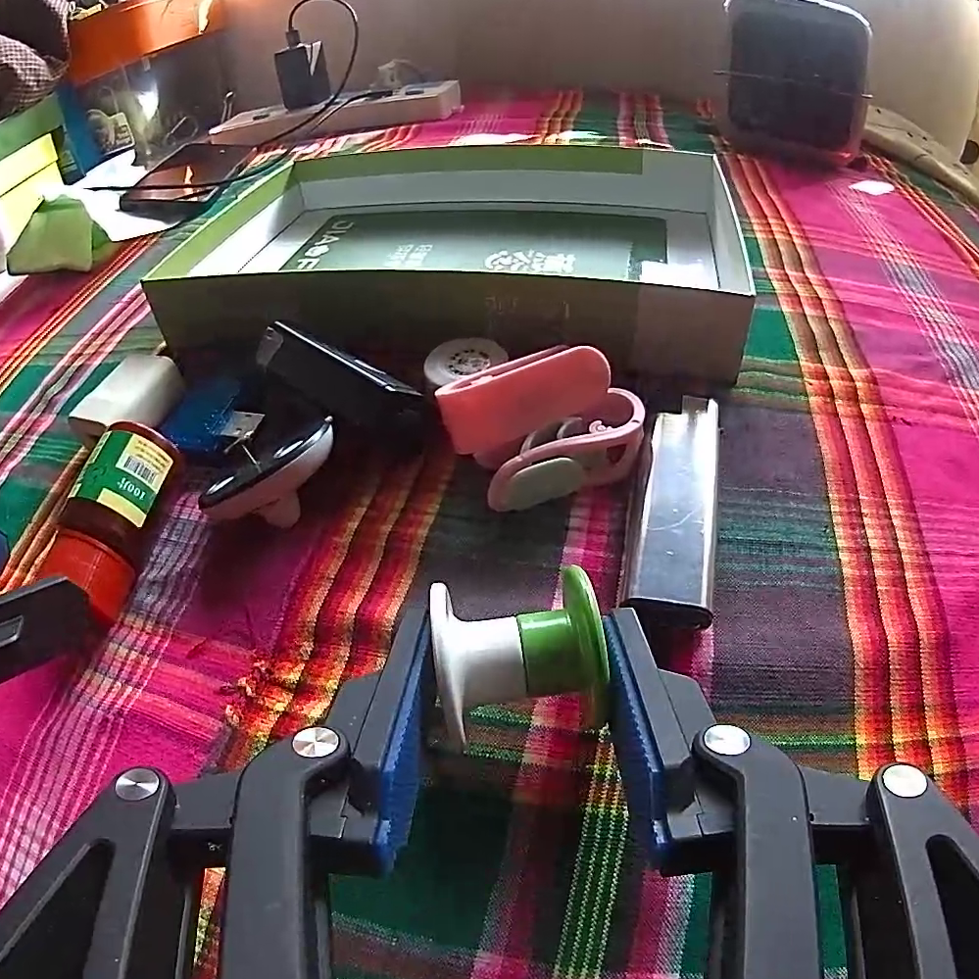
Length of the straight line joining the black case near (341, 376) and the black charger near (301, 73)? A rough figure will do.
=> Somewhere around 49 centimeters.
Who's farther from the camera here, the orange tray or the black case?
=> The orange tray, by depth.
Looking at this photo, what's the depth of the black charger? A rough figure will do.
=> I'd estimate 47 centimeters.
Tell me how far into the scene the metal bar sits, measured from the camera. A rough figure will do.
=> That's 15 centimeters.
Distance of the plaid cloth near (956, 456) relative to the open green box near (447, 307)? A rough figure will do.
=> ~18 centimeters
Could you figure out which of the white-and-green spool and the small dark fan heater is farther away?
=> The small dark fan heater, by depth.
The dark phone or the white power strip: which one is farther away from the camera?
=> The white power strip lies farther out.
